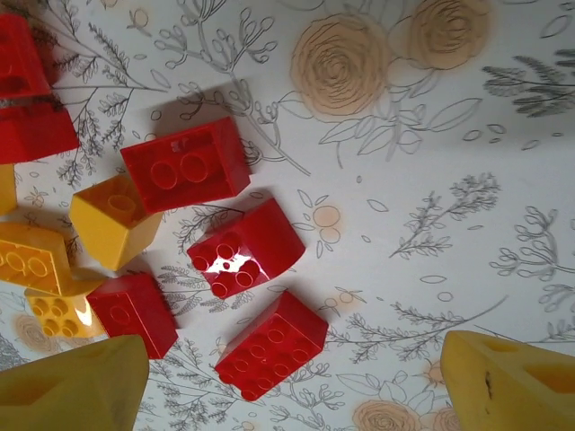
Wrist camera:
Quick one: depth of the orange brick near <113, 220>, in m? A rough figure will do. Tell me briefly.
The depth of the orange brick near <113, 220> is 0.16m.
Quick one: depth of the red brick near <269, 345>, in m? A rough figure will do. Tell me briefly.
The depth of the red brick near <269, 345> is 0.18m.
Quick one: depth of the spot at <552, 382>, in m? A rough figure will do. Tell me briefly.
The depth of the spot at <552, 382> is 0.07m.
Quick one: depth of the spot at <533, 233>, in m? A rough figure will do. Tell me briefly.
The depth of the spot at <533, 233> is 0.15m.
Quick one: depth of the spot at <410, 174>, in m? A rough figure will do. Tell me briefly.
The depth of the spot at <410, 174> is 0.15m.
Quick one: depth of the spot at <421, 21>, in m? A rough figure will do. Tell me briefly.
The depth of the spot at <421, 21> is 0.13m.
